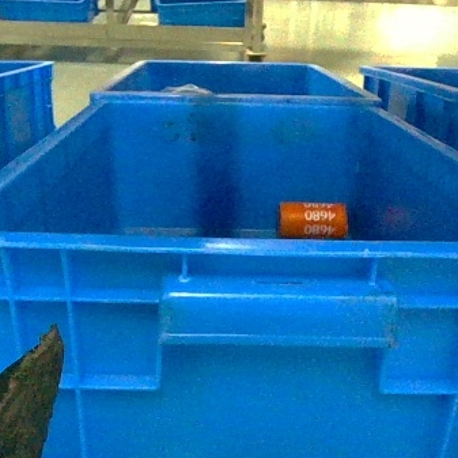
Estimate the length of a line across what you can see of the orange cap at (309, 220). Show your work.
Actual size ≈ 7.8 cm
Endpoints: (279, 220), (347, 220)
Size in pixels = 347 - 279 = 68 px
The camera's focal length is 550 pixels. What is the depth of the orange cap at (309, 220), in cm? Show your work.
Distance from the camera = focal length × actual size / size in pixels = 550 × 7.8 / 68 = 63.1 cm
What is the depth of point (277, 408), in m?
0.27
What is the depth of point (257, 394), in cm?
26.9
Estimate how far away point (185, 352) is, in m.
0.26
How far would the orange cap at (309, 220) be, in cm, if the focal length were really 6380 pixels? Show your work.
Distance from the camera = focal length × actual size / size in pixels = 6380 × 7.8 / 68 = 731.8 cm
